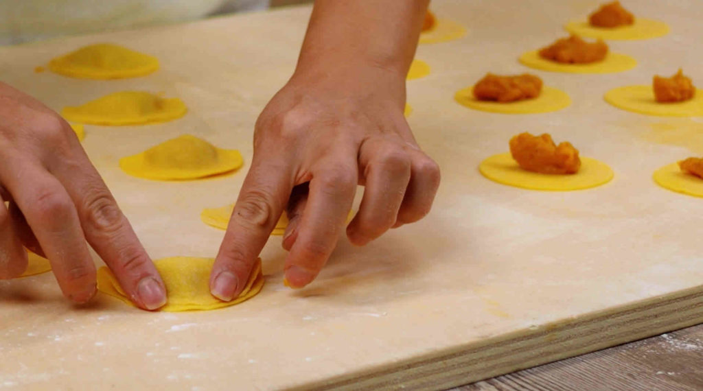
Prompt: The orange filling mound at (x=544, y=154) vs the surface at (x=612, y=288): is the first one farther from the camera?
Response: yes

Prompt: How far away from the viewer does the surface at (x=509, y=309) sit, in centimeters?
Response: Close to 59.5 centimeters.

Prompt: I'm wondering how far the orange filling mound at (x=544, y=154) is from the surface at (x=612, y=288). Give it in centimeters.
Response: Looks like 14.0 centimeters.

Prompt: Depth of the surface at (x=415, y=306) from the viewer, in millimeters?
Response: Roughly 596 millimeters from the viewpoint.

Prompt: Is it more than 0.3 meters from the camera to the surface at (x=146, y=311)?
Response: yes

